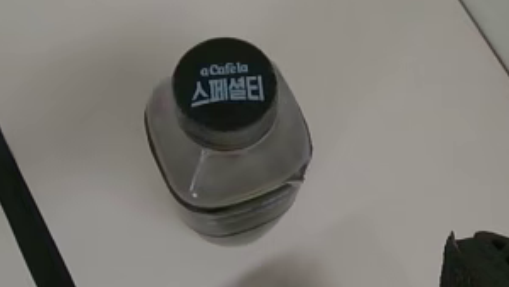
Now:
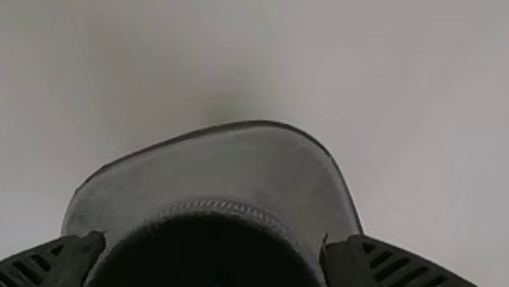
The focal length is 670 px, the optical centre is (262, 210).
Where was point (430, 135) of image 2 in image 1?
[331, 138]
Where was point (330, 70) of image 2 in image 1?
hidden
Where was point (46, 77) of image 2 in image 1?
[87, 112]
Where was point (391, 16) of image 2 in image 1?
[301, 70]
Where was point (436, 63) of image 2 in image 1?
[331, 96]
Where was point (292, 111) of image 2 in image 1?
hidden
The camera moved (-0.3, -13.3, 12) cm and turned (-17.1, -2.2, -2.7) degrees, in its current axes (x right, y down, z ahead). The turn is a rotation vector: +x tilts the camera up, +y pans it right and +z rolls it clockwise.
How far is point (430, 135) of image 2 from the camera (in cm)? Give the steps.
Match in image 1: (331, 138)
Lens distortion: small
Corrected for the turn = (331, 138) rotated by (17.1, 2.2, 2.7) degrees = (373, -74)
Disparity in y = -74 - 135 = -209 px
Pixels from centre = -74 - 210 = -284 px
Depth = (focal length · move down - pixels from centre · move ahead) / disparity = (670 · (-13.3) - (-284) · 12) / (-209) = (-8911 - (-3408)) / (-209) = -5503 / (-209) = 26.3 cm
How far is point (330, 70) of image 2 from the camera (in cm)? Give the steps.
Match in image 1: hidden, so can't triangulate
Depth by eye ≈ 26.1 cm
